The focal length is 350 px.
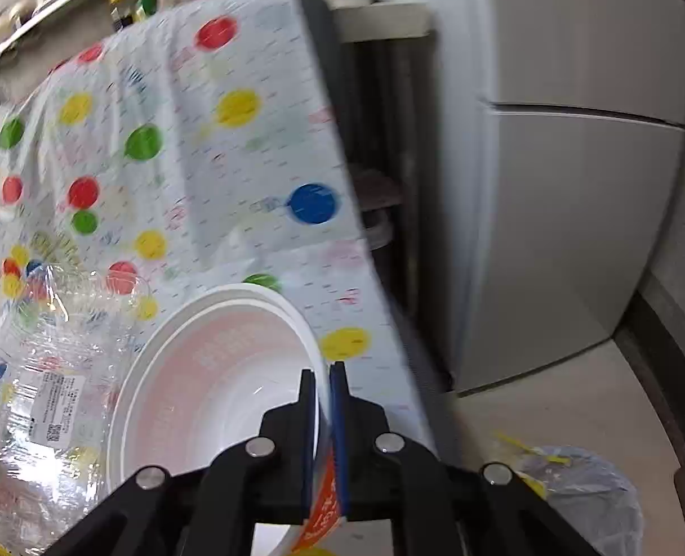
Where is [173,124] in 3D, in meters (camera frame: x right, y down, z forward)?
(-0.188, -0.179, 0.335)

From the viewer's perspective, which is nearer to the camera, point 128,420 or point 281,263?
point 128,420

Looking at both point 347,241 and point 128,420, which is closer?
point 128,420

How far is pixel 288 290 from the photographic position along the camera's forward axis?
0.375m

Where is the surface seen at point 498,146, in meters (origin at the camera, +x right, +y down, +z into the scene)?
(0.187, -0.158, 0.363)

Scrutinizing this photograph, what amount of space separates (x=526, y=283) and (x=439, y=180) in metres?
0.229

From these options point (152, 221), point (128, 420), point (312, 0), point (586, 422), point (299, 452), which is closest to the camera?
point (299, 452)

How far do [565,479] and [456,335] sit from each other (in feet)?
1.170

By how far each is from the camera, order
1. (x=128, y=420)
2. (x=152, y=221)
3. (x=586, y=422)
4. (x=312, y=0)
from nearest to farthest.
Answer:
1. (x=128, y=420)
2. (x=312, y=0)
3. (x=152, y=221)
4. (x=586, y=422)

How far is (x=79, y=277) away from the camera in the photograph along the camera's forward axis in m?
0.385

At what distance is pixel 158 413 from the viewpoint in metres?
0.169

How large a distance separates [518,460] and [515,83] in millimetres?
435

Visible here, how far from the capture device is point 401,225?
0.638 m

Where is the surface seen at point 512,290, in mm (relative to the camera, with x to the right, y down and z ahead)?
(282, 17, 527)

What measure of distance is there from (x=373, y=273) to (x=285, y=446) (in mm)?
294

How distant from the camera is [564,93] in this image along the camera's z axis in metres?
0.324

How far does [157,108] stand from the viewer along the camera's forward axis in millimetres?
326

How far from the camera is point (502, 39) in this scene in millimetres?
280

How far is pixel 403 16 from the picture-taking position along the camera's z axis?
1.199 ft

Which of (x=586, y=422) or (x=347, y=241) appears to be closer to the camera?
(x=347, y=241)

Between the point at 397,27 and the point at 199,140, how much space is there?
0.988ft

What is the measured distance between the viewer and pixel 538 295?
1.803 feet

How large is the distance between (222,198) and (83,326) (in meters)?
0.266
